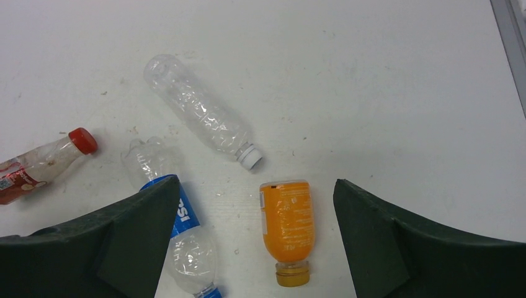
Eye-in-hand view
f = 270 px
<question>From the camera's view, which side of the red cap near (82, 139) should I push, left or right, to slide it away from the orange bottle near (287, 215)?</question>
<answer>Right.</answer>
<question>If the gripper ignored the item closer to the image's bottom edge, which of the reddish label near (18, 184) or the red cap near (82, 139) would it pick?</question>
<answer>The red cap.</answer>
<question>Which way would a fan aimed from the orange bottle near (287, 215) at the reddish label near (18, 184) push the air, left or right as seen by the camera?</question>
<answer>Left.</answer>
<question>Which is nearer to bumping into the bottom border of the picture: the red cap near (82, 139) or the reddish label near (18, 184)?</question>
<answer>The reddish label.</answer>
